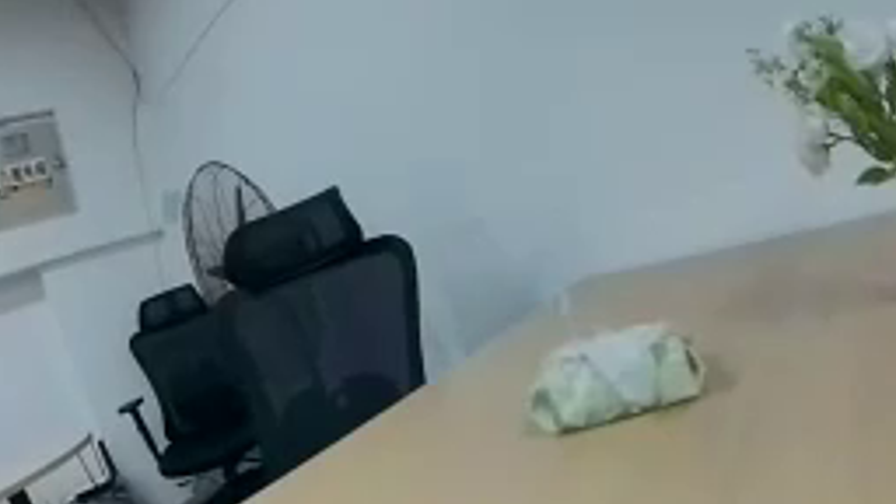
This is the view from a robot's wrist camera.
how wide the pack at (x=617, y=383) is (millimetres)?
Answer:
82 mm
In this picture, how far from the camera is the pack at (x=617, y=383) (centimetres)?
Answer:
Around 47.0 cm.
